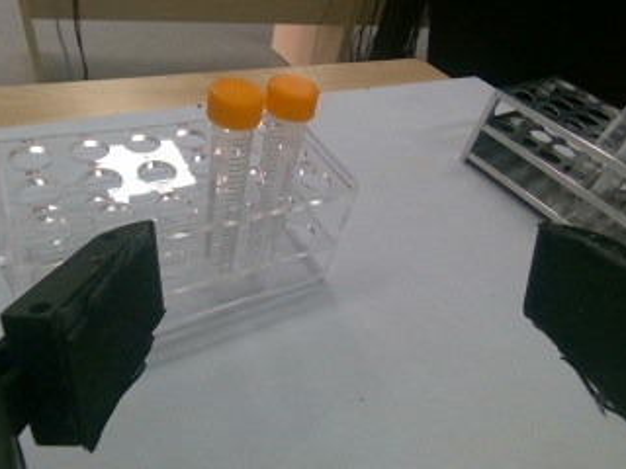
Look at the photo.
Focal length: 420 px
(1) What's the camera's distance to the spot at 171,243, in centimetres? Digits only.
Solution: 18.7
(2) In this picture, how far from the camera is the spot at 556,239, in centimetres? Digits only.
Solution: 8.9
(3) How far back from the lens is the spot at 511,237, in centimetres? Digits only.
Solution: 33.6
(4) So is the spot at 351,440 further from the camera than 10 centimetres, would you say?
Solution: Yes
